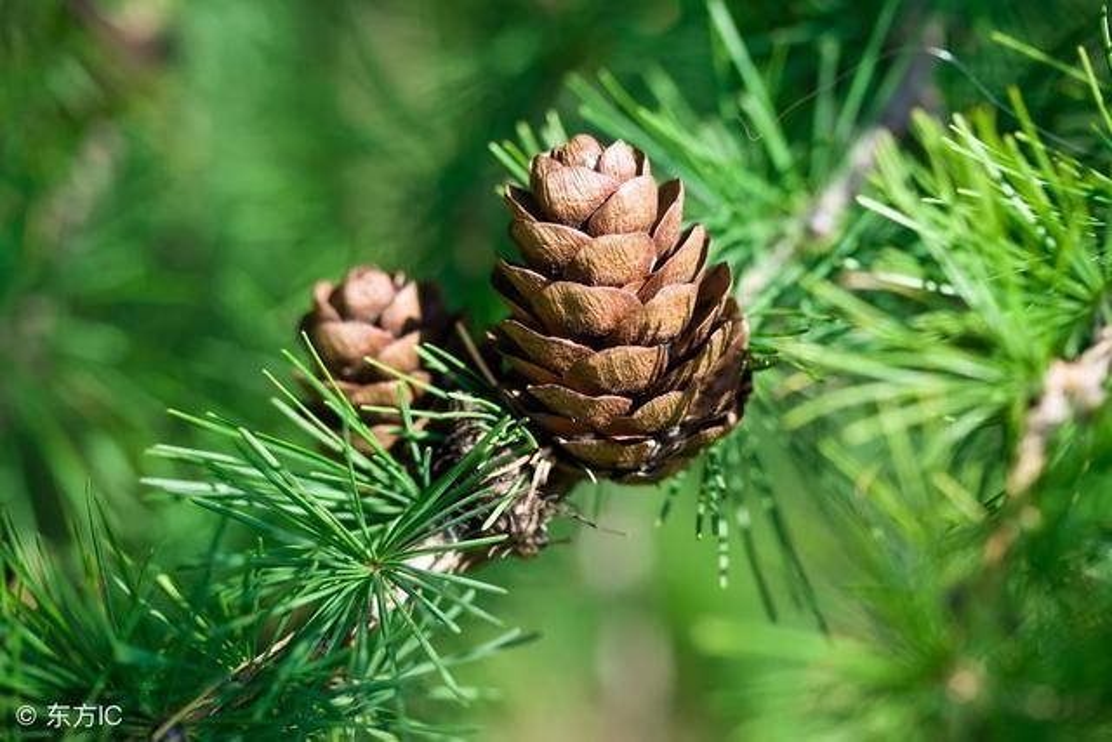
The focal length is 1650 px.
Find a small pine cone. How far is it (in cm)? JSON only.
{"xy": [619, 315], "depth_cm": 14.8}
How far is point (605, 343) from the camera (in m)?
0.15
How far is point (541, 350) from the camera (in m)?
0.15
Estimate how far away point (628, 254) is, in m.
0.15
